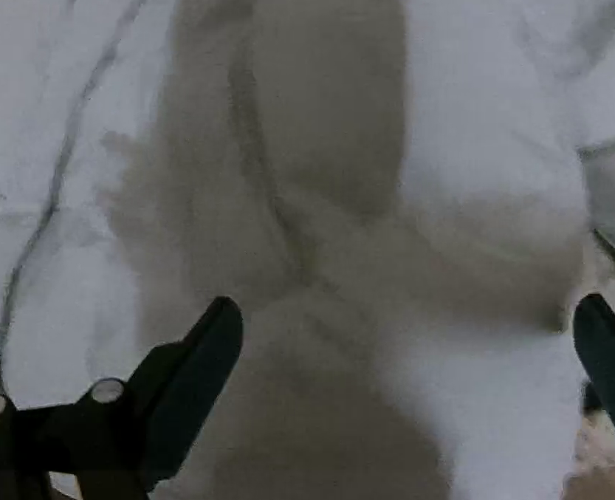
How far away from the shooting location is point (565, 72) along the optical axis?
0.18 metres

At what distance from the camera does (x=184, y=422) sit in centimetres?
8.5

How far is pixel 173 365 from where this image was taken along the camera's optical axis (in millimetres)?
87

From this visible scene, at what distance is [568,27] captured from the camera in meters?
0.18

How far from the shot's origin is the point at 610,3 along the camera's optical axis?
169 mm

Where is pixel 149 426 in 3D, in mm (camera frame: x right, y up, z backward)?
(-29, -31, -73)

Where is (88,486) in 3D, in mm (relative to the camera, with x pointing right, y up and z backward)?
(-36, -37, -58)

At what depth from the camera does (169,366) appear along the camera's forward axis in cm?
8.7

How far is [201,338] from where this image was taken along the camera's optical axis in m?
0.10

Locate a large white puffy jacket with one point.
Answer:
(272, 99)

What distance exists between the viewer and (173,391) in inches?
3.26
